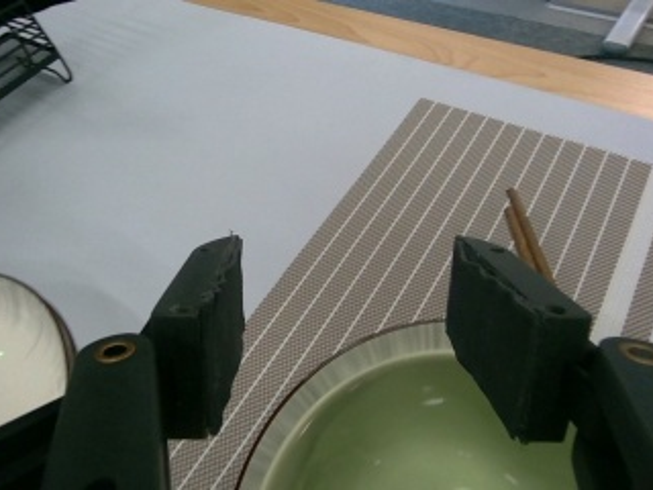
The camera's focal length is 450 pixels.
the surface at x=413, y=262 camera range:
0.251 m.
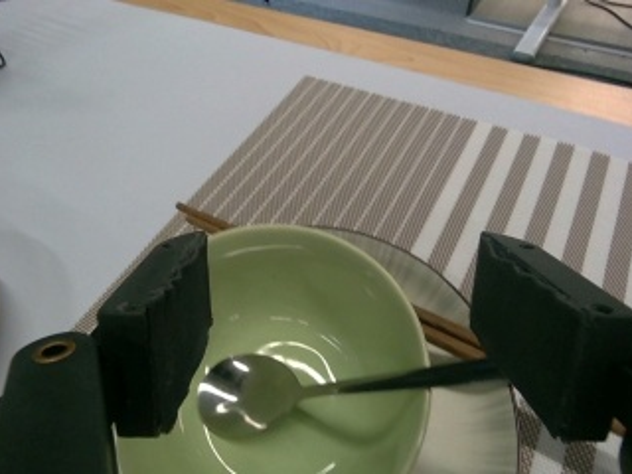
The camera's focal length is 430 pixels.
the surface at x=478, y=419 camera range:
0.188 m.
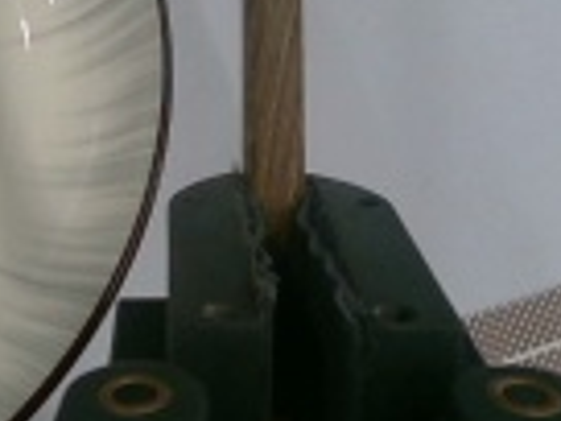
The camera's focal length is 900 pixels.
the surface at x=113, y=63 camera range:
0.166 m.
